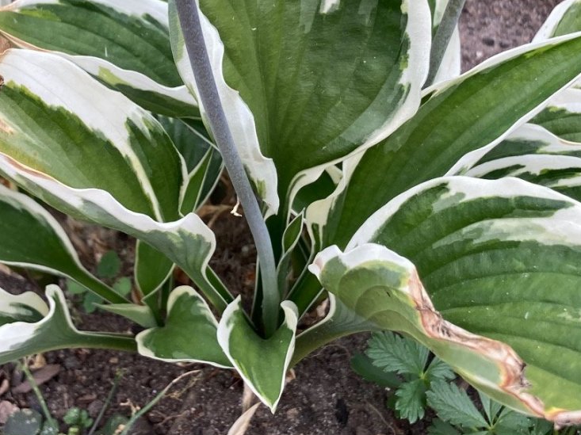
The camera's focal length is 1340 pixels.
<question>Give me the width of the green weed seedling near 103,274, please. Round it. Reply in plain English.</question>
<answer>To fit around the green weed seedling near 103,274, the fingers should spread 3 centimeters.</answer>
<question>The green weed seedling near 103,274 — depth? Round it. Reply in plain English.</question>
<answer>In this image, the depth of the green weed seedling near 103,274 is roughly 70 centimeters.</answer>
